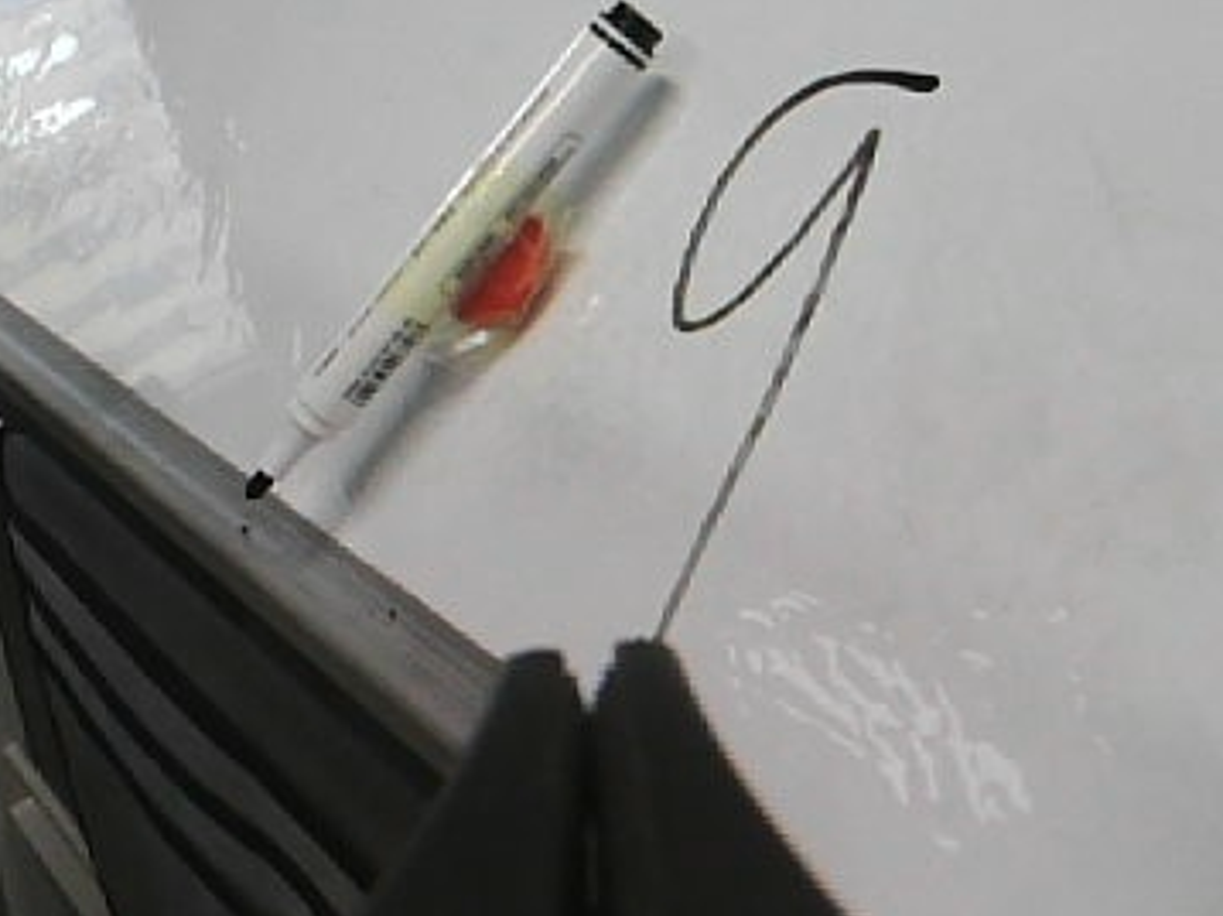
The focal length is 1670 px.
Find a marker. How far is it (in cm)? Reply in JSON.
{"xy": [596, 76], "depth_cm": 36.3}
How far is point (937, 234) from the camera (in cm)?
30.3
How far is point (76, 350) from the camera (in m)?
0.508
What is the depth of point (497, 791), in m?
0.090
